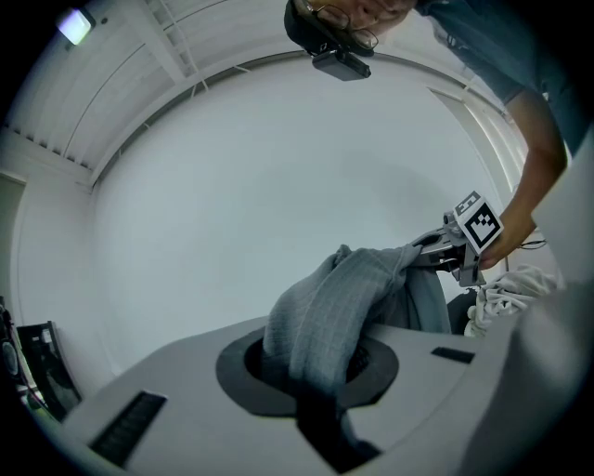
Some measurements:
Question: Is the spot at (315,213) more distant from the camera than 45 cm? Write 1 for yes and 0 for no.
Answer: 1

Question: What's the depth to the spot at (250,166) in cm? A rough figure will do. Leave out the unit.
Answer: 61

Question: How far away does the spot at (378,167) sit from the point where this was shot in cm? A rough figure will do. Leave out the unit.
Answer: 56

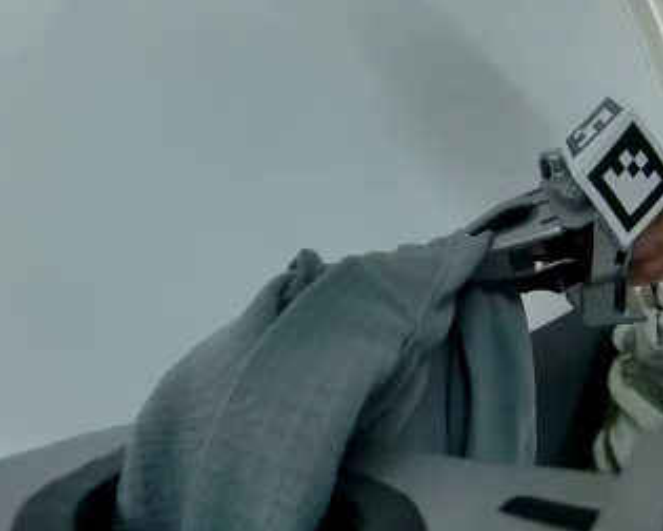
Question: Is the spot at (34,342) more distant from the camera than 13 cm? Write 1 for yes and 0 for no.
Answer: 1

Question: What's the depth to the spot at (388,51) in cm? A rough figure will do. Leave out the unit.
Answer: 53

Question: How far away does the spot at (310,68) sit from the point where this was shot in cm? A rough figure will do. Leave out the unit.
Answer: 48

